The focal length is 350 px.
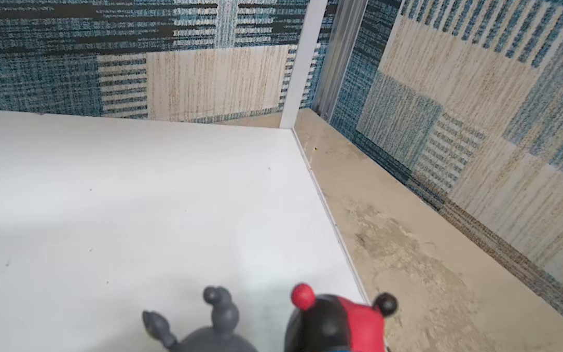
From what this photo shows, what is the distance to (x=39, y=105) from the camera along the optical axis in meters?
0.431

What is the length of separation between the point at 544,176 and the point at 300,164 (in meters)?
0.383

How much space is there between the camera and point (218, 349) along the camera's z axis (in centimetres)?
8.3

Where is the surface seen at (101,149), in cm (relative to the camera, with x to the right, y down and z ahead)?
(-11.0, -1.5, 19.9)

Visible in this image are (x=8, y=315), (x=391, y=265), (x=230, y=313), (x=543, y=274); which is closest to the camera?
(x=230, y=313)

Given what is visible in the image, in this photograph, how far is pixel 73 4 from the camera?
399mm

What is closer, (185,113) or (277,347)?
(277,347)

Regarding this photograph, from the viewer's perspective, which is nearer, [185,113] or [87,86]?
[87,86]

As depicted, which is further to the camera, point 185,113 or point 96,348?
point 185,113

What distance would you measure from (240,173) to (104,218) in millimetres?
84

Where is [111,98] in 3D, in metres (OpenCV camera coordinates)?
(-0.254, -0.108, 0.485)

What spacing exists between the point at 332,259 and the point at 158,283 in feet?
0.275

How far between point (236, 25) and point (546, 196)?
0.463 meters

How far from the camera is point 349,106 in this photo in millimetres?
704

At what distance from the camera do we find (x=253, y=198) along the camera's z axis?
197mm

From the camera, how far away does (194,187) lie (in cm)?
19.3

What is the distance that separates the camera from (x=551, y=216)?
0.478 meters

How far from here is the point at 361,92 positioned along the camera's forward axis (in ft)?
2.202

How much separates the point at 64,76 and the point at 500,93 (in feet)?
1.867

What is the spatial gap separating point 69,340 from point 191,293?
4.8cm

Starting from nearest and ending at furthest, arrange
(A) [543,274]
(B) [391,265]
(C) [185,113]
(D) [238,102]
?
1. (B) [391,265]
2. (A) [543,274]
3. (C) [185,113]
4. (D) [238,102]

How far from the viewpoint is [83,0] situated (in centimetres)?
40.4

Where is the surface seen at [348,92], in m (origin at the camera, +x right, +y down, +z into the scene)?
(0.120, -0.149, 0.696)
